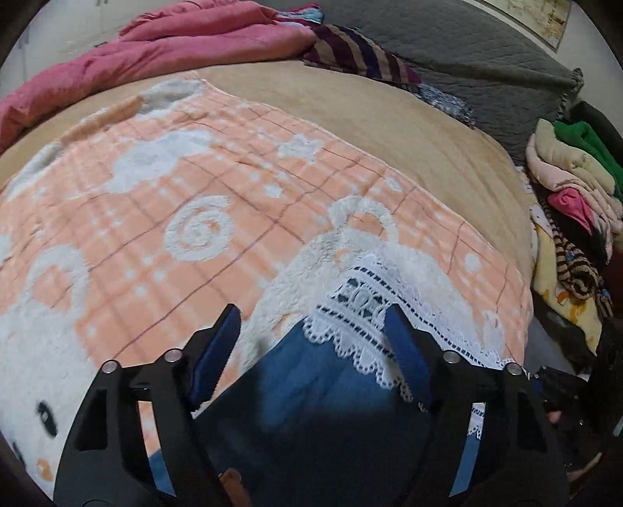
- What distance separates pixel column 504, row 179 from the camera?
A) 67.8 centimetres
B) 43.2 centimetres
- B
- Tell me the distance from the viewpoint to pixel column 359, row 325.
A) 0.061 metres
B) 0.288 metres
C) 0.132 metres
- C
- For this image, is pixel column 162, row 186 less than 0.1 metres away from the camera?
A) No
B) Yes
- A
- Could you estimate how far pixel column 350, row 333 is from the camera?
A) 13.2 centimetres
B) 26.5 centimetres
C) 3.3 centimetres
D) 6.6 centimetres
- A
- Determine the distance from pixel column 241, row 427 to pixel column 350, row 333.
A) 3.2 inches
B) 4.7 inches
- A
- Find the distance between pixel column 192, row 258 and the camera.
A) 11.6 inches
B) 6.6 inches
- B
